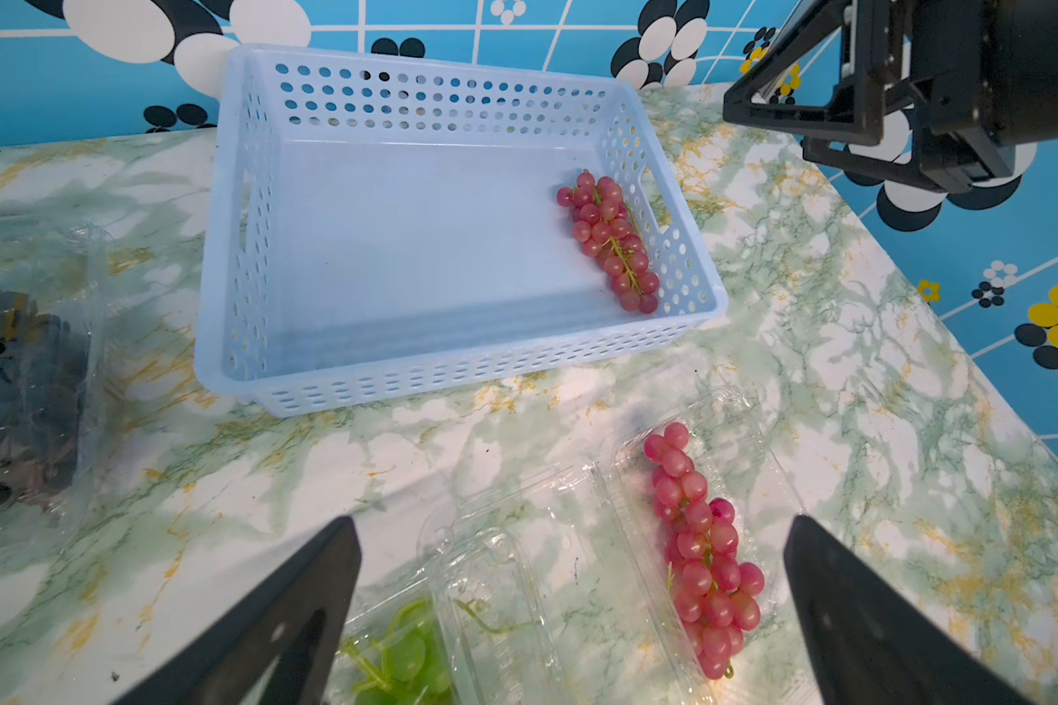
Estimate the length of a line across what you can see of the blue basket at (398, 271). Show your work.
True size ≈ 34.9 cm
Edges: (208, 225), (714, 267)
Size in pixels = √((714 − 208)² + (267 − 225)²) = 508 px
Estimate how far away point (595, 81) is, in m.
0.44
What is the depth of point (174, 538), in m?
0.25
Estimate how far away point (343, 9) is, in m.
0.38
